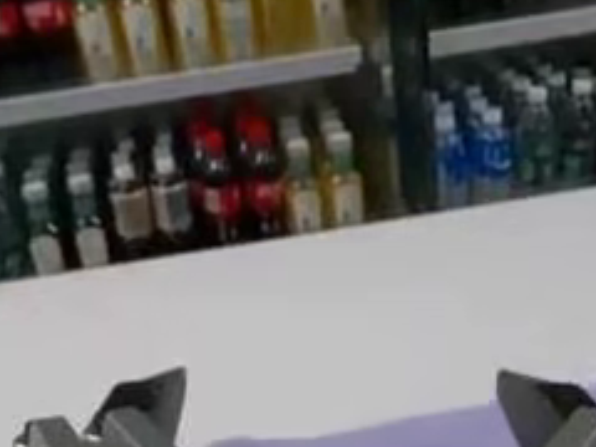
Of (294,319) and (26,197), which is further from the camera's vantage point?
(26,197)

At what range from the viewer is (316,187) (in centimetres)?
138.8

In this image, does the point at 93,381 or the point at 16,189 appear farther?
the point at 16,189

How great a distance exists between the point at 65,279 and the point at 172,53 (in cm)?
81.2

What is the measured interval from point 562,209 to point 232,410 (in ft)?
0.892

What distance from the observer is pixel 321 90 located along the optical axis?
5.000 feet

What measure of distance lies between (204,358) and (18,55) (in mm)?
950

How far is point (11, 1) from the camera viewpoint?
120.2 cm

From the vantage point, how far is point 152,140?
1446 mm

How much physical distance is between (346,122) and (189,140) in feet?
0.901

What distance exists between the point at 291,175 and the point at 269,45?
0.216 meters

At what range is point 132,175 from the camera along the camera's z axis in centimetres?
133.0

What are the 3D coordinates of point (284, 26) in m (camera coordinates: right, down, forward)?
(-0.023, -0.313, 1.288)

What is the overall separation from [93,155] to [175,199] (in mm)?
194

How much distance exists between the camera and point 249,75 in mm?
1269

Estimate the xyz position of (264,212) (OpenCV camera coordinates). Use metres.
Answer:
(-0.057, -0.020, 1.379)

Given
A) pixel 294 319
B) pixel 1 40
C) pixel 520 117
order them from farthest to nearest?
pixel 520 117, pixel 1 40, pixel 294 319

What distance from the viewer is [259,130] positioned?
134.9 cm

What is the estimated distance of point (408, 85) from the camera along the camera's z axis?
4.066 feet

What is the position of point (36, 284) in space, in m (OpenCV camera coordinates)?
(-0.168, 0.039, 0.525)

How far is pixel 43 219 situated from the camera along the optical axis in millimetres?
1327

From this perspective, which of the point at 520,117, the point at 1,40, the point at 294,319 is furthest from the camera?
the point at 520,117
